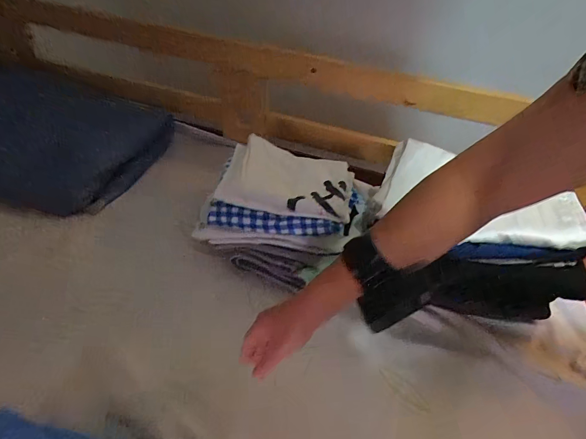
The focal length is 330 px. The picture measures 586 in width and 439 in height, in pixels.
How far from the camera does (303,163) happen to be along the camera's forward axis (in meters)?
0.59

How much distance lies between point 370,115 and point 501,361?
0.56 meters

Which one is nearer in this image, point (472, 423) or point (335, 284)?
point (335, 284)

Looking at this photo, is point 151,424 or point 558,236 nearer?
point 151,424

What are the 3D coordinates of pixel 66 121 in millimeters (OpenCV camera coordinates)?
(-368, -159, 530)

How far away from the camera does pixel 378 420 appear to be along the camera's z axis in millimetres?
428

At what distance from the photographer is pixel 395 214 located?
32.4 centimetres

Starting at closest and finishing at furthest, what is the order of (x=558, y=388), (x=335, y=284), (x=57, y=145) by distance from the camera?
(x=335, y=284), (x=558, y=388), (x=57, y=145)

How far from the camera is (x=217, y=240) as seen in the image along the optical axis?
577mm

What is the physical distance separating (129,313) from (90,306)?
5.6 centimetres

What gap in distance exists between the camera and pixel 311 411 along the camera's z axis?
43.1 centimetres

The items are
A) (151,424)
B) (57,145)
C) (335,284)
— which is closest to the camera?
(335,284)

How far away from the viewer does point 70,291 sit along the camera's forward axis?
49.4cm

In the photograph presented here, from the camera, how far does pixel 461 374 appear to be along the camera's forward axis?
1.517 ft

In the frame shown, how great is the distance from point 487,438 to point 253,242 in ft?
1.39

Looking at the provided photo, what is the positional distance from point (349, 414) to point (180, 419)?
217mm

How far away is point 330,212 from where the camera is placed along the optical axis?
0.53m

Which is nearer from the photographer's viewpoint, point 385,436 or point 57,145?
point 385,436

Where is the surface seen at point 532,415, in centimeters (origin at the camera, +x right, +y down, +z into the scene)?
(30.9, 25.4, 42.0)

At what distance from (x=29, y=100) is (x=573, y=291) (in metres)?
0.84

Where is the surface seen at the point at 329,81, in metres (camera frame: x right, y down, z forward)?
(0.069, -0.260, 0.613)

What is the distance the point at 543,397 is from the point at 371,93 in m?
0.59

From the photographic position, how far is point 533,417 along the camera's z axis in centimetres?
41.8
